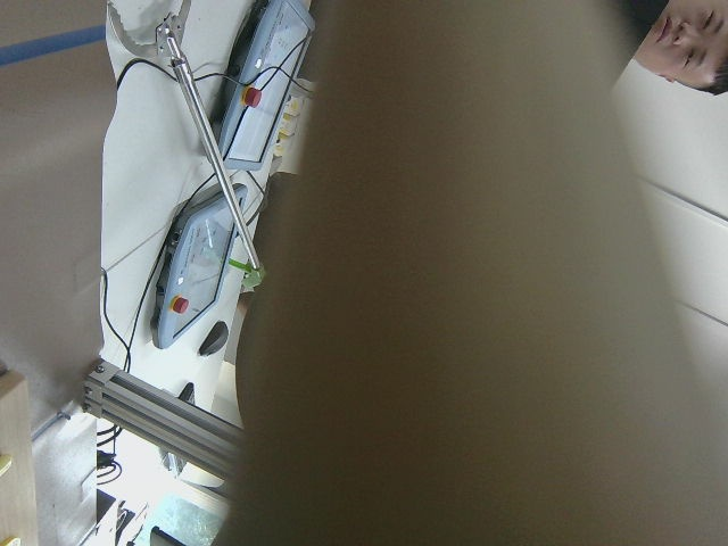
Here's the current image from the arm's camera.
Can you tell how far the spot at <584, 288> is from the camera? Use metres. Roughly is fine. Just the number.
0.09
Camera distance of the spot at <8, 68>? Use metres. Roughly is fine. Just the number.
0.31
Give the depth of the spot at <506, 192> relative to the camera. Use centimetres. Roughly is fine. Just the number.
10
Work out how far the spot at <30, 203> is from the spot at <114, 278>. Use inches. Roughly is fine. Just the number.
16
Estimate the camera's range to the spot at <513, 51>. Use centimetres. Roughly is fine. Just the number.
11
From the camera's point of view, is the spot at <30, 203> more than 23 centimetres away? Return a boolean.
true
